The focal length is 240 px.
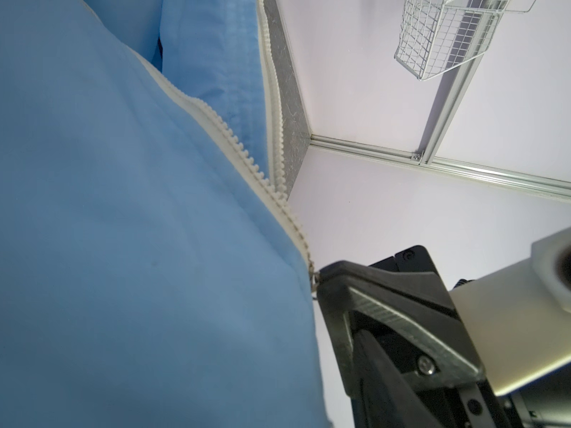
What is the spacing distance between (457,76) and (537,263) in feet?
1.717

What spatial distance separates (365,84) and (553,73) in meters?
0.351

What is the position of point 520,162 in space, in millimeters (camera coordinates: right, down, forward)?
(635, -129, 628)

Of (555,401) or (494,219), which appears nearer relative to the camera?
(555,401)

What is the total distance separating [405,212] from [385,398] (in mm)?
767

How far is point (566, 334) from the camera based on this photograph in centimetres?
10.0

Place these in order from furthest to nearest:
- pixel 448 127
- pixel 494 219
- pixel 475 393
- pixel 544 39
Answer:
1. pixel 494 219
2. pixel 448 127
3. pixel 544 39
4. pixel 475 393

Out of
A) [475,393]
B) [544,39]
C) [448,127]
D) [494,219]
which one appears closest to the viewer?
[475,393]

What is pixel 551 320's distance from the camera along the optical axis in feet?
0.340

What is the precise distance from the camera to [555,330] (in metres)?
0.102

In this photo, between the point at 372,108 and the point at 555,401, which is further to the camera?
the point at 372,108

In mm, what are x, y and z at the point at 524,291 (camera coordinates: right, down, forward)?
(116, 35, 113)

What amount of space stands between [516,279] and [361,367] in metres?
0.096

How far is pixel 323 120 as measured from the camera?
2.644ft

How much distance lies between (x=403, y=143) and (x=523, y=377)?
75.8 cm

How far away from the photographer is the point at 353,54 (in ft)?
1.847

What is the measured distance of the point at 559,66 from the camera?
0.412 metres

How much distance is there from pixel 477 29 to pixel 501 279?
47.9 cm

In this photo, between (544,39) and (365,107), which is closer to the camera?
(544,39)

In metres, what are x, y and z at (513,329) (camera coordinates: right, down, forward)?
(0.106, 0.050, 0.110)

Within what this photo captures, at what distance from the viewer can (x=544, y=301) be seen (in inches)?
4.22

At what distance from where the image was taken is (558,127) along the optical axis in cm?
50.5

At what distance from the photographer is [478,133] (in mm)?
602
